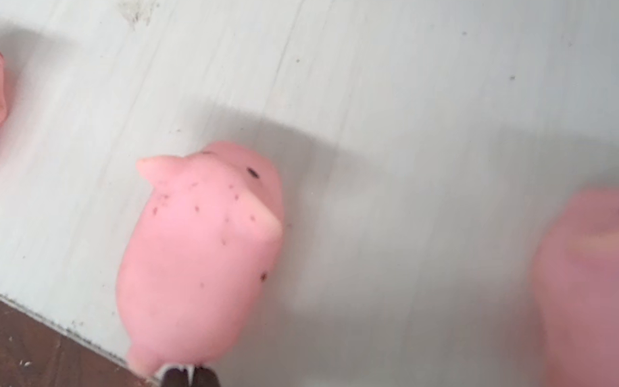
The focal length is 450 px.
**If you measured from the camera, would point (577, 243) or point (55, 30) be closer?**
Point (577, 243) is in front.

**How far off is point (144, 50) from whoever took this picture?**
It's about 0.129 m away.

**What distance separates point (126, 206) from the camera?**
Its depth is about 0.118 m.

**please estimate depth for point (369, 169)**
I'd say 0.122 m.

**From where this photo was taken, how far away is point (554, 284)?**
That's 0.104 m.

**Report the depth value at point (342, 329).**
Approximately 0.113 m.

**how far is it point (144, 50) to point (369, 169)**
The distance is about 0.072 m.

